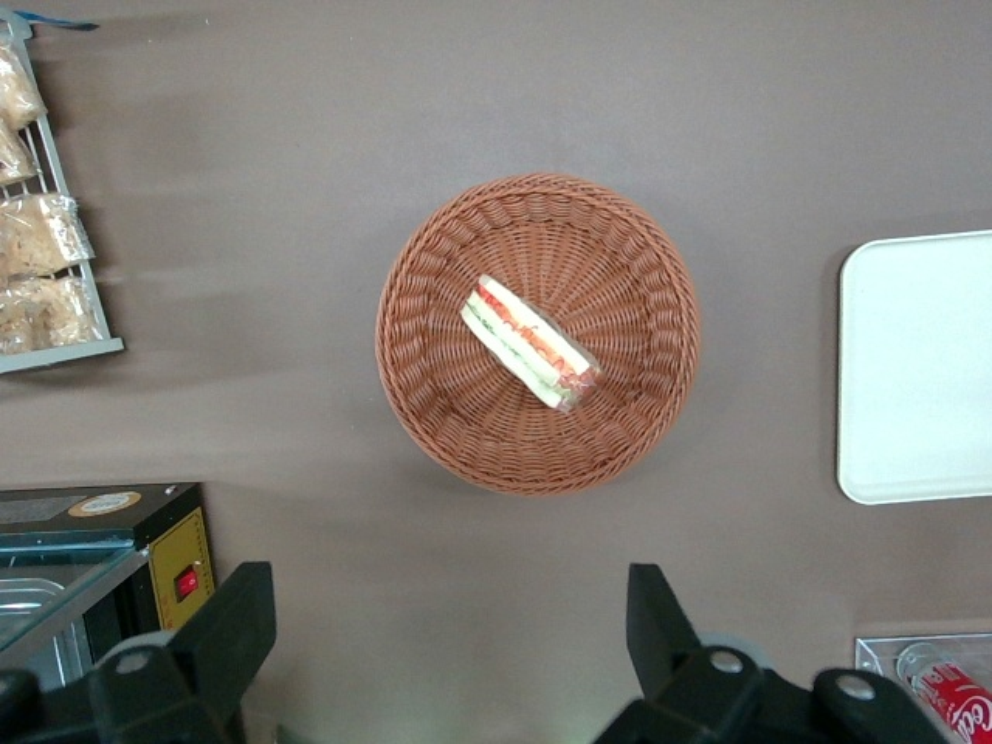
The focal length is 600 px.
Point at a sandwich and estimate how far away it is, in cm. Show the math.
Location: (527, 346)
Edge pixels: (506, 366), (547, 319)
Apparent span = sqrt((547 - 506)^2 + (366 - 319)^2) = 62 px
Physical span: about 5.2 cm
Distance = focal length * physical span / apparent span = 600 * 5.2 / 62 = 50.3 cm
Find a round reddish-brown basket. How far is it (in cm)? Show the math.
Location: (419, 388)
Edge pixels: (375, 334), (698, 334)
Apparent span = 698 - 375 = 323 px
Physical span: about 29.1 cm
Distance = focal length * physical span / apparent span = 600 * 29.1 / 323 = 54.1 cm
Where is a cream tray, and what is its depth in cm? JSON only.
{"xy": [923, 372], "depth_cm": 59.2}
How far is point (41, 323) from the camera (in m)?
0.573
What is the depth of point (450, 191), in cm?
57.6
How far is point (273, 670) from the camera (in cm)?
68.2
